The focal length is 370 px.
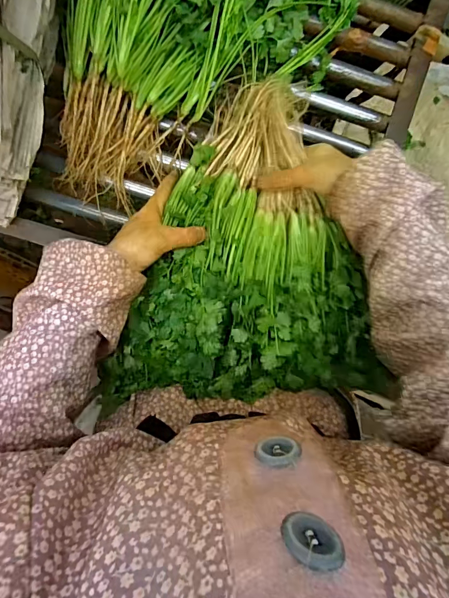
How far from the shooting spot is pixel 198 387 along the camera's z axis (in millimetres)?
414

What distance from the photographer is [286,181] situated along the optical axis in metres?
0.41

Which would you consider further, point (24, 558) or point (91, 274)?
point (91, 274)

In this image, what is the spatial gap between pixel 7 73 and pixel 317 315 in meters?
0.41

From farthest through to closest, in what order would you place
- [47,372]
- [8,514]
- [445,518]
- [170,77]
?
[170,77]
[47,372]
[445,518]
[8,514]

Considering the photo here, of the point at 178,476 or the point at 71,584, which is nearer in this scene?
the point at 71,584

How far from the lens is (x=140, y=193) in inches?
19.07

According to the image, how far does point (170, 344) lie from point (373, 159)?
0.28 m

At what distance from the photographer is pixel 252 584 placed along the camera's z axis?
155 mm

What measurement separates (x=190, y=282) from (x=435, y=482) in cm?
26.4

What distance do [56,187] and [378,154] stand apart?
388 millimetres

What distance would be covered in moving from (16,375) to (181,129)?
1.138 ft

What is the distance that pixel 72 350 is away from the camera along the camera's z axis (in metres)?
0.35

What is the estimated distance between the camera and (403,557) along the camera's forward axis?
0.18m

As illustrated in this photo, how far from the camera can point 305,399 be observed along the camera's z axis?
44.6cm

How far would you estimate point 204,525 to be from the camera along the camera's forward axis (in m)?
0.19

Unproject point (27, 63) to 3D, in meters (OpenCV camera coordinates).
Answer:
(-0.204, -0.245, 0.346)

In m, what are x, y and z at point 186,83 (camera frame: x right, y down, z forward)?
(-0.047, -0.263, 0.418)

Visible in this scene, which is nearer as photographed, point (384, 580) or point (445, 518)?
point (384, 580)

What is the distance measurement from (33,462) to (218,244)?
260mm

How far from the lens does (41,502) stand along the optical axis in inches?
8.31

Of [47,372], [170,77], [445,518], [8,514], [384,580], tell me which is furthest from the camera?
[170,77]

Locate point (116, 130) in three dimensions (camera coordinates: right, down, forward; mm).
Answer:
(-139, -218, 443)
